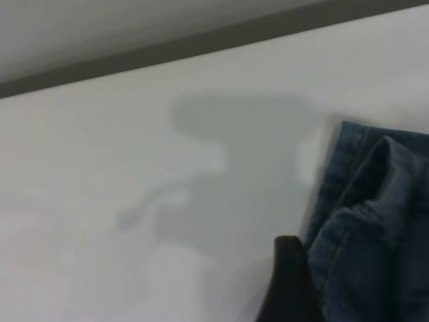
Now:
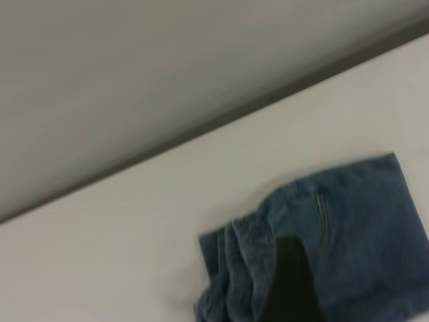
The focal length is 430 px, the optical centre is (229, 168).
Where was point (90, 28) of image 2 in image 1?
out of view
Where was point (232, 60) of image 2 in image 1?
out of view
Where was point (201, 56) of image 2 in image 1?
out of view
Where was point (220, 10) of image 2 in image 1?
out of view
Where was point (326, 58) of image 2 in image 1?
out of view
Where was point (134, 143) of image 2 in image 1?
out of view
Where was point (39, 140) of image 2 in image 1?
out of view
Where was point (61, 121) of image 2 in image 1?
out of view
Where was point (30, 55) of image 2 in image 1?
out of view
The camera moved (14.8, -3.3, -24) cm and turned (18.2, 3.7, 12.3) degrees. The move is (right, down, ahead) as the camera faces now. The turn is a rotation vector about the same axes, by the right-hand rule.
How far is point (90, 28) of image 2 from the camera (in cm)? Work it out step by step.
Same point in image 1: out of view, so can't triangulate
Estimated depth ≈ 38.6 cm
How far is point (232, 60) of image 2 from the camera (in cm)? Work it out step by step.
Same point in image 1: out of view, so can't triangulate
Estimated depth ≈ 53.8 cm
